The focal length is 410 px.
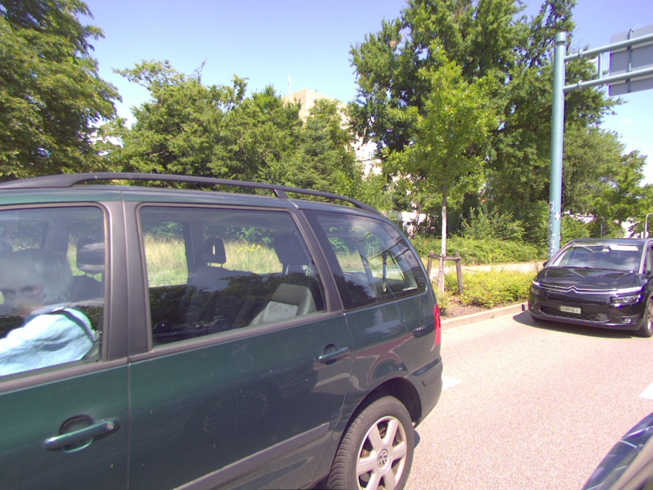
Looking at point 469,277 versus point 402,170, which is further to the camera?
point 469,277

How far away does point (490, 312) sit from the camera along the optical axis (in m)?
8.35

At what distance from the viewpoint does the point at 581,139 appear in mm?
33428

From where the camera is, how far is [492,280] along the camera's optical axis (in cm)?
945

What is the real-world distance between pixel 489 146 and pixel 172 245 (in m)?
25.0

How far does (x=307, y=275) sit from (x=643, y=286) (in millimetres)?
6184

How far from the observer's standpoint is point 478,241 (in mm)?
21950

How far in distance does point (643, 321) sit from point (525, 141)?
64.7 feet

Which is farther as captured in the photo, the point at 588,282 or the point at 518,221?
the point at 518,221

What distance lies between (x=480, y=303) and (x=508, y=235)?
680 inches

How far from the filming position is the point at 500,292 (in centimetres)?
931

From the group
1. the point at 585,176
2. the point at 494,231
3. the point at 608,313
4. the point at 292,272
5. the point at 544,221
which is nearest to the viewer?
the point at 292,272

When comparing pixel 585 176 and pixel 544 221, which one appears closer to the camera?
pixel 544 221

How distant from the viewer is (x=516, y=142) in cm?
2404

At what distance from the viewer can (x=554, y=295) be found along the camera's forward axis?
7269 millimetres

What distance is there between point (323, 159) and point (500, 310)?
44.5 ft

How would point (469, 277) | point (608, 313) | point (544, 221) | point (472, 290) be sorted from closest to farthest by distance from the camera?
1. point (608, 313)
2. point (472, 290)
3. point (469, 277)
4. point (544, 221)

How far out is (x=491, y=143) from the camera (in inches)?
948

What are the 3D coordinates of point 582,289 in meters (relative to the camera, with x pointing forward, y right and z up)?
(6.96, 4.23, -0.71)

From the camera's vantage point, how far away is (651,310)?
6845 millimetres

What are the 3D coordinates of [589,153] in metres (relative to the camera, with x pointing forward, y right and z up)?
(32.75, 20.51, 6.92)

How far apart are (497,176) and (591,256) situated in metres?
36.8

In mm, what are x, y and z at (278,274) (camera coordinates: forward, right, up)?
(3682, -449, -257)
